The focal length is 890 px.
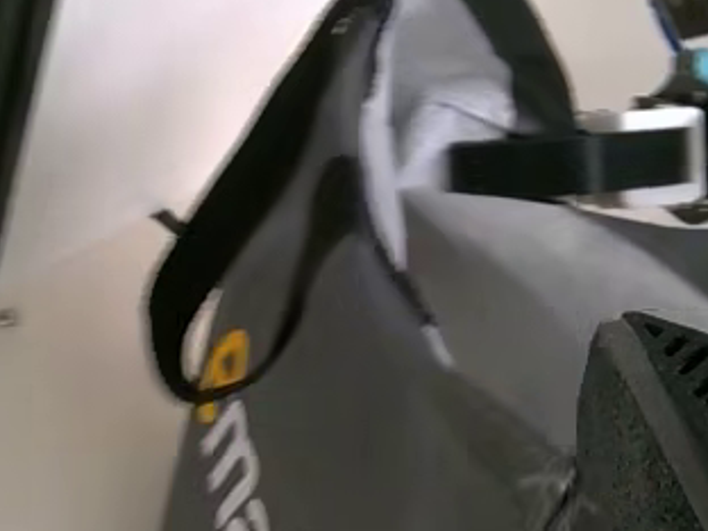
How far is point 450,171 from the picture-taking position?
0.353 m

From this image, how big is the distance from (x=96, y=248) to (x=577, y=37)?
1.465 ft

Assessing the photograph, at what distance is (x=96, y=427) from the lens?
549 millimetres

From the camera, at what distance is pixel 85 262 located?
0.632m

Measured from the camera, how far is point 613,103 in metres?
0.779

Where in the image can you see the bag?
(346, 525)

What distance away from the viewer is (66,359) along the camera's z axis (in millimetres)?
572

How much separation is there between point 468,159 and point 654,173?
71 millimetres

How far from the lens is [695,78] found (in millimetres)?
365

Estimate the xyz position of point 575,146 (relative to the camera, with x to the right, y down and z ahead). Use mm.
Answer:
(84, -45, 338)

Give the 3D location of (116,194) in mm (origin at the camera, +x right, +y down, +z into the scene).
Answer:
(-169, -51, 624)

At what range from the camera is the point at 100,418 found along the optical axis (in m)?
0.554

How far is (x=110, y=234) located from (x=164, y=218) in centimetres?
5.1

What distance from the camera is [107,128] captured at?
1.826 ft

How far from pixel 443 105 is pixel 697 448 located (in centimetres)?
28.2
